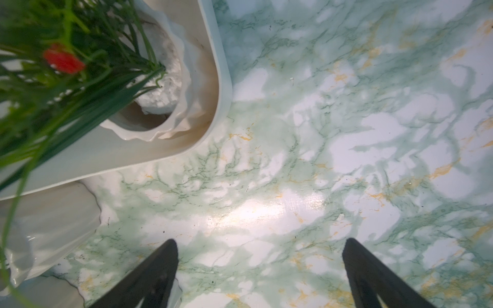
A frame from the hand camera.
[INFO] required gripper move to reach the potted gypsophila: 6.7 cm left, then 8.6 cm up, then 0.8 cm forward.
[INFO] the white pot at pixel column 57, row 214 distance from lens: 18.7 cm.
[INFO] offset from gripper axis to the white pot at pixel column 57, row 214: 21.8 cm left, then 5.4 cm down.
